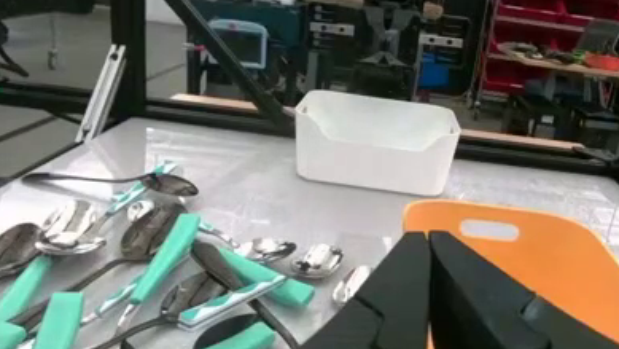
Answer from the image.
Q1. Along the camera's optical axis, how much farther is point (32,125) than point (586,179)?
A. 2538 mm
B. 20377 mm
C. 5082 mm
D. 10176 mm
A1. A

Q2. Identify the one closer to the camera: point (75,150) or point (53,301).
A. point (75,150)
B. point (53,301)
A2. B

Q3. Roughly how far is point (53,301) from point (32,125) in the actual scene?
A. 3284 mm
B. 6854 mm
C. 1574 mm
A3. A

